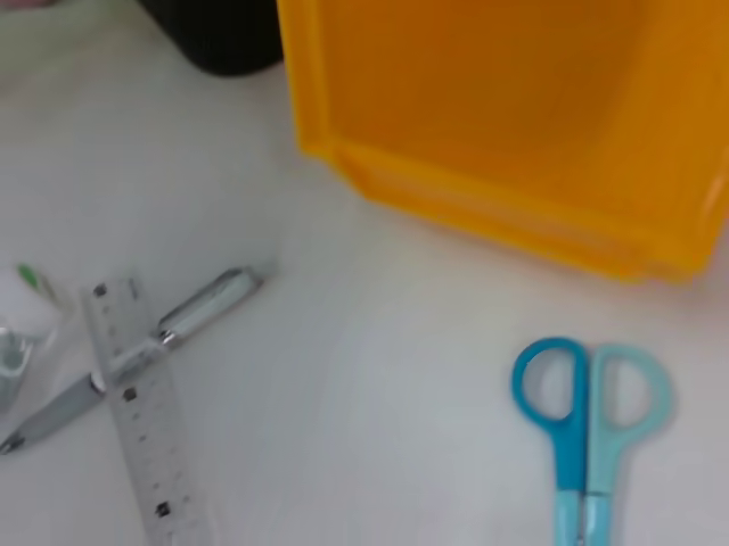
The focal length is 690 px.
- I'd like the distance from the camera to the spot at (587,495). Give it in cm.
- 24.1 cm
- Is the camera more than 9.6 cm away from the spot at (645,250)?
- yes
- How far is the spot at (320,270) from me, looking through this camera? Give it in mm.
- 302 mm
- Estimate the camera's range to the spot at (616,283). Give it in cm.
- 26.6 cm
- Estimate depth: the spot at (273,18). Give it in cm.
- 32.2 cm
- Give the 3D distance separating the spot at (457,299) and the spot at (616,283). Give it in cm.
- 6.1 cm
